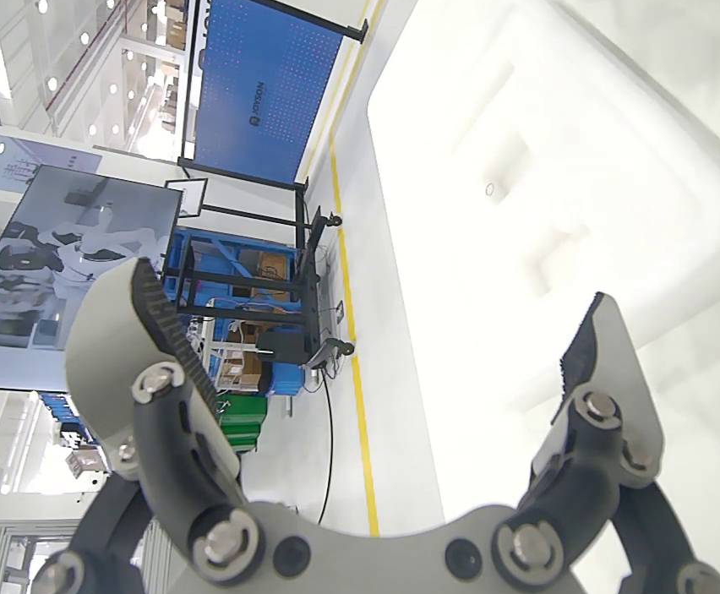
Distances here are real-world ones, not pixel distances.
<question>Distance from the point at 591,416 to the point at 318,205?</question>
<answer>3.48 m</answer>
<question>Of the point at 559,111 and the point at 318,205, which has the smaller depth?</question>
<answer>The point at 559,111</answer>
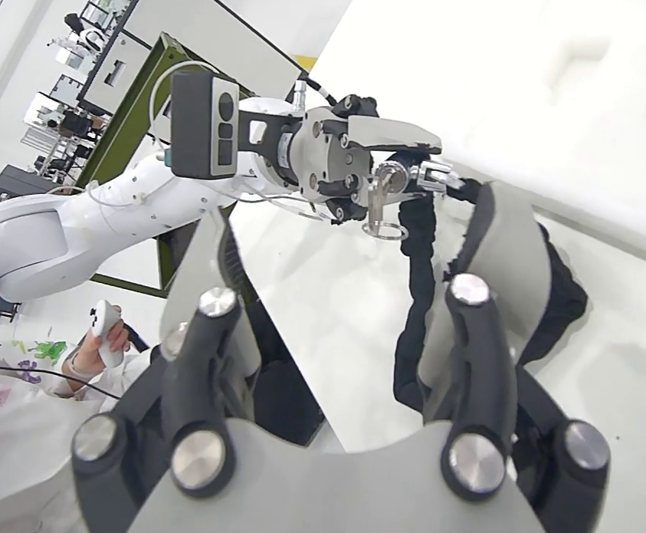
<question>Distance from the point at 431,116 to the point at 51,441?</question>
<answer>0.81 m</answer>
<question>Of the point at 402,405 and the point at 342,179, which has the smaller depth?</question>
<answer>The point at 342,179</answer>
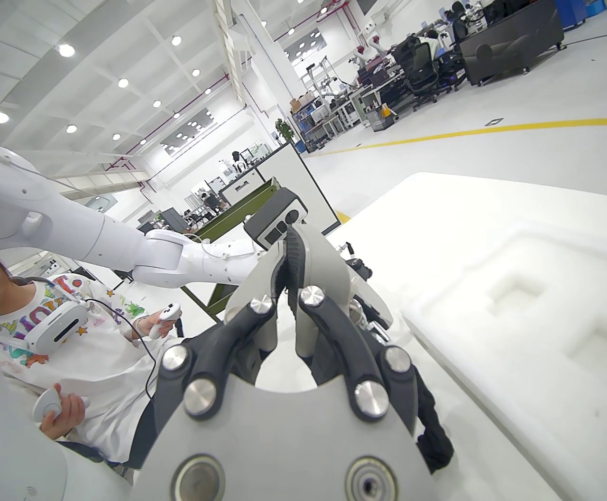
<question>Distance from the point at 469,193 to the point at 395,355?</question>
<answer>0.51 m</answer>
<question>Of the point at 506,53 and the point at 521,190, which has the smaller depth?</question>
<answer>The point at 521,190</answer>
